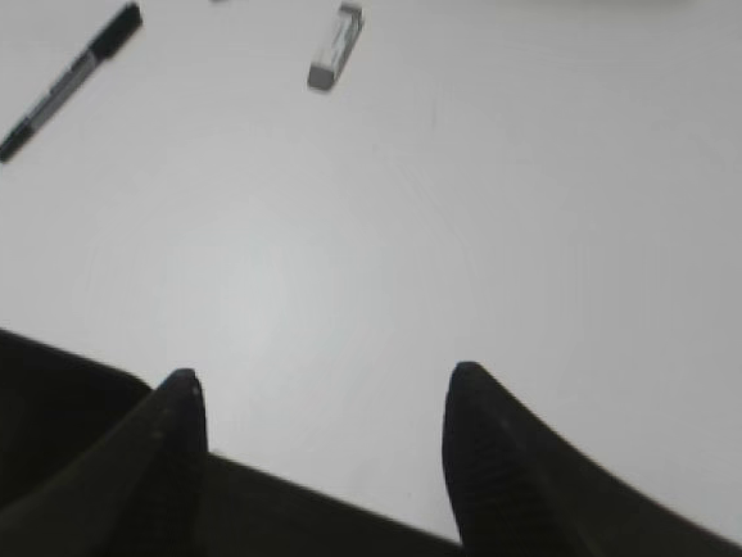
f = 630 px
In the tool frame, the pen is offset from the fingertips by 161mm to the left, 24mm up and 334mm forward.
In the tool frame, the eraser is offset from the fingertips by 11mm to the right, 45mm up and 340mm forward.
